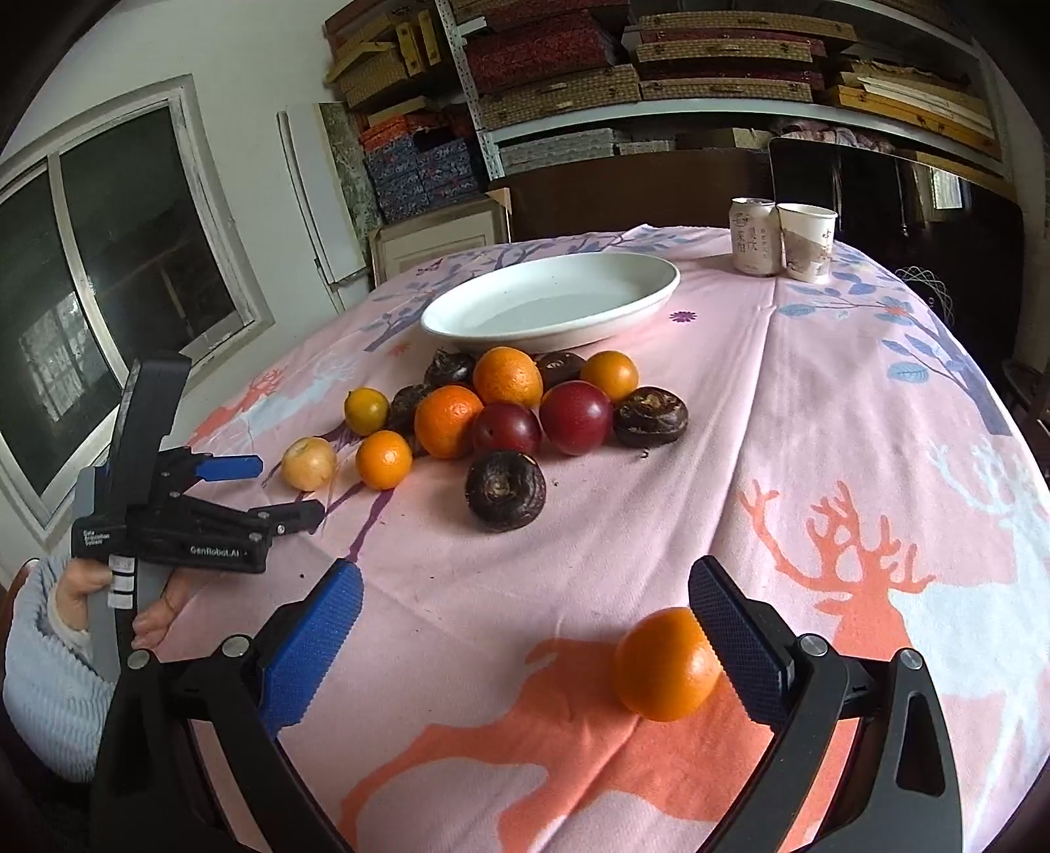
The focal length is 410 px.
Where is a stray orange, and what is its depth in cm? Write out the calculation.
Position in the image: (504, 374)
Edges: (473, 373), (542, 380)
Span in the image = √((542 - 473)² + (380 - 373)²) = 69 px
Actual span ≈ 4.3 cm
Depth = focal length · actual span / span in the image = 410 · 4.3 / 69 = 25.6 cm
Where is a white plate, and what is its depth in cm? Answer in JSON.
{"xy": [570, 300], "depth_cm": 41.3}
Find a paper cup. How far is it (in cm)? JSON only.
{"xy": [807, 229], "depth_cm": 30.5}
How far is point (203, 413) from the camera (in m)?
1.00
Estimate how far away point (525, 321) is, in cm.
38.6
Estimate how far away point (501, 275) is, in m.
0.47
